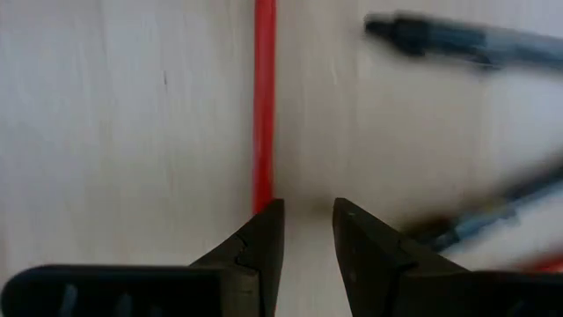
distance from camera to the thin red pencil at 263,105? Use centimetres. Digits only.
11
Camera-to-surface at 254,187 range? Use centimetres. Digits only.
11
Next, the distance between the surface at 449,109 and the thin red pencil at 263,105. Use centimetres. Digits only.
7
i need the depth for the surface at 187,65
Use centimetres. Digits only.
11
